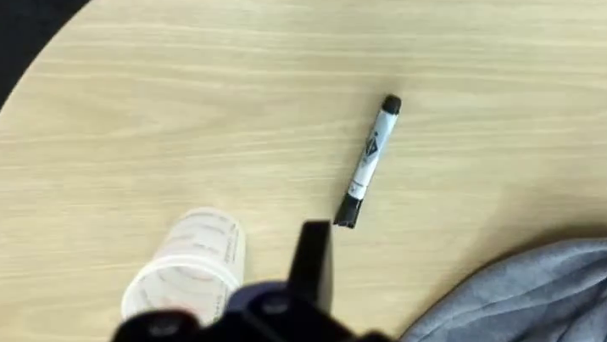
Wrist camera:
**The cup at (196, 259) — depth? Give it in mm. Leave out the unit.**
487

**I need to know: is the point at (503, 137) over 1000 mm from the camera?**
No

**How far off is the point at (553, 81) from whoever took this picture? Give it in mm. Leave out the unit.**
518

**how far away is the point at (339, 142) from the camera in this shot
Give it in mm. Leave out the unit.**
553

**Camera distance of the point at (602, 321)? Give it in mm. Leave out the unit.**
516

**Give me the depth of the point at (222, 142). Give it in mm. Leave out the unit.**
557

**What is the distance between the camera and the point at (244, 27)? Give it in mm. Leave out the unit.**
513

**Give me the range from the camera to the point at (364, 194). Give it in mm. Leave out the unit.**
556

